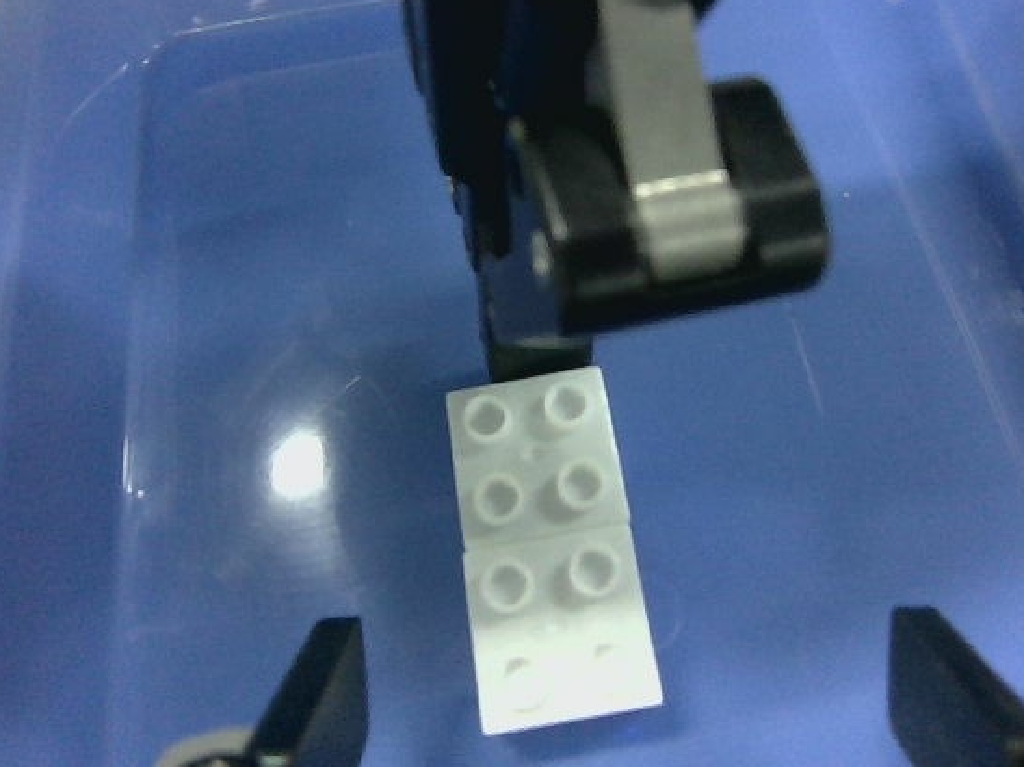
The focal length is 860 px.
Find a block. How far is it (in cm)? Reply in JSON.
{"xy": [556, 604], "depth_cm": 15.6}
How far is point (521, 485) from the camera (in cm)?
16.5
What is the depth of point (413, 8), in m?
0.103
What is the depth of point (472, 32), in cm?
10.0
